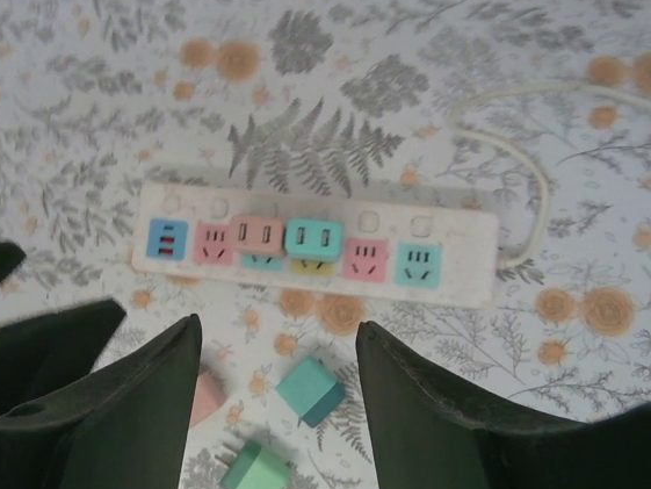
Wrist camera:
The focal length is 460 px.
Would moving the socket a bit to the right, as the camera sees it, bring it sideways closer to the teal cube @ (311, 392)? no
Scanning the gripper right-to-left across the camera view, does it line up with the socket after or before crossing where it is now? before
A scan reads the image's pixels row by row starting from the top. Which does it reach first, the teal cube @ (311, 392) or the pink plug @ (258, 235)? the pink plug
